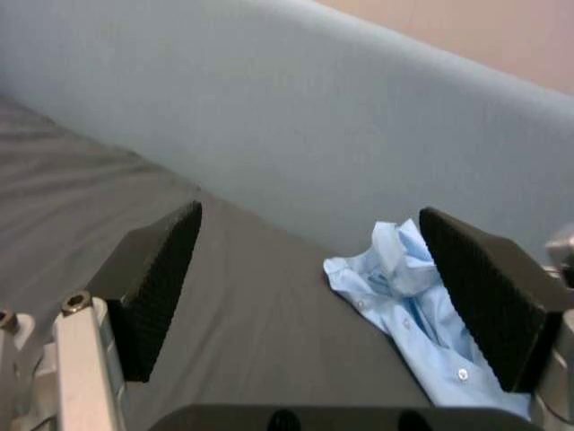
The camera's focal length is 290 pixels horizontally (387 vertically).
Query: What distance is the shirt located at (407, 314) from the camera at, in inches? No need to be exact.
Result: approx. 16 inches
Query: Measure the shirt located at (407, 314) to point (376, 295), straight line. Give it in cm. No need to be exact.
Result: approx. 5 centimeters
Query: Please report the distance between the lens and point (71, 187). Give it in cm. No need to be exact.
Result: approx. 50 centimeters
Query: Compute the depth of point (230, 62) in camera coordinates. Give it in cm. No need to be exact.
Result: approx. 62 centimeters
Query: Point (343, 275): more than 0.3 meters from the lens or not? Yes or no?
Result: yes
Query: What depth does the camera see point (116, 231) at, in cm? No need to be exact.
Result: approx. 44 centimeters
